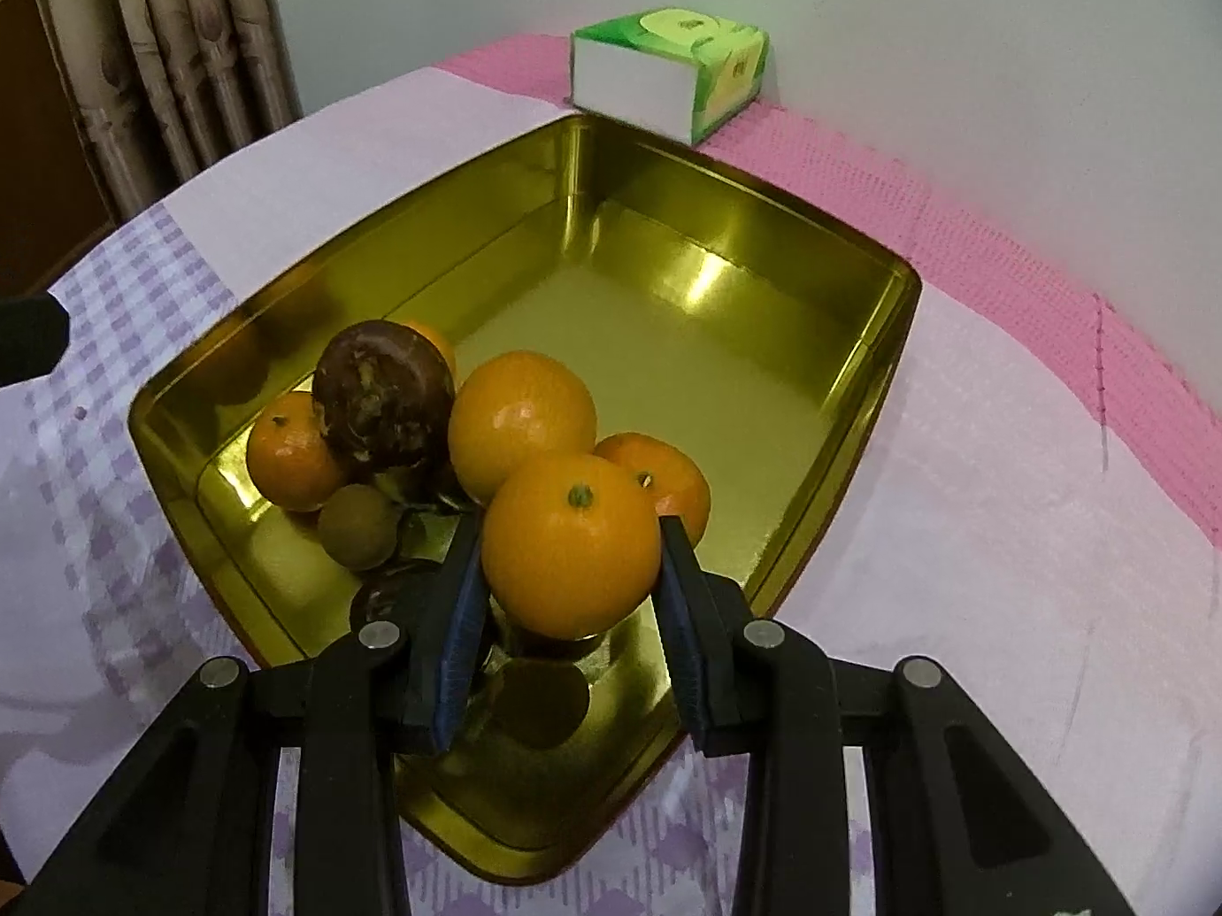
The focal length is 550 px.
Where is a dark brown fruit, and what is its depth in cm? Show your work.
Location: (383, 388)
Opposite edges: (371, 320), (397, 466)
Span in the image = sqrt((397 - 371)^2 + (466 - 320)^2) = 148 px
True span ≈ 3.9 cm
Distance = focal length * true span / span in the image = 550 * 3.9 / 148 = 14.5 cm
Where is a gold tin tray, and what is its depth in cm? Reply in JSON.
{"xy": [732, 324], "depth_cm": 21.9}
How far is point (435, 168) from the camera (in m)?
0.289
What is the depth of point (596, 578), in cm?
9.4
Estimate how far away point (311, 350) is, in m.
0.191
